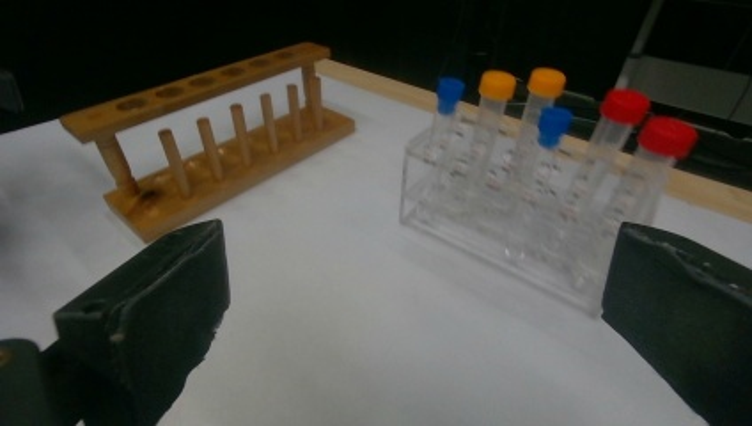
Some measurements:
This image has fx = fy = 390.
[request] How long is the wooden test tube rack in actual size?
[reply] ~192 millimetres
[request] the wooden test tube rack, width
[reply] ~107 millimetres
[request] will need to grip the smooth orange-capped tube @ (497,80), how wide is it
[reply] ~20 millimetres
